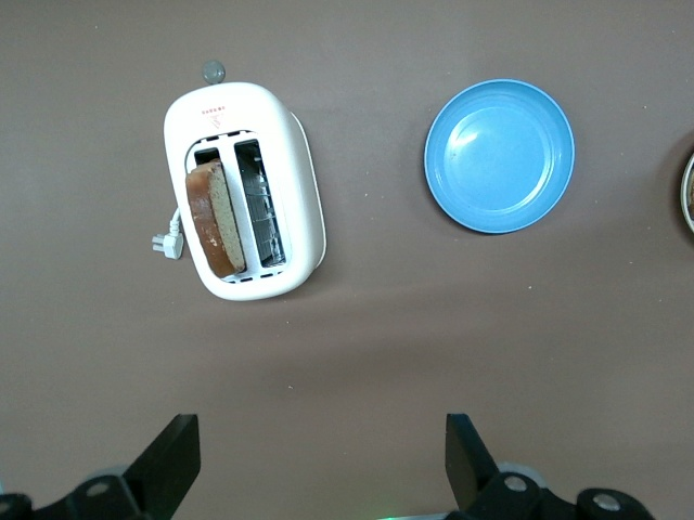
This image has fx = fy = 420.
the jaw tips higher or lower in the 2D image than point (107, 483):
higher
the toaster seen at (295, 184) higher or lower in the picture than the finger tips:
higher
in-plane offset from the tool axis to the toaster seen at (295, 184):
left 0.046m; up 0.120m
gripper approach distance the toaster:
0.276m
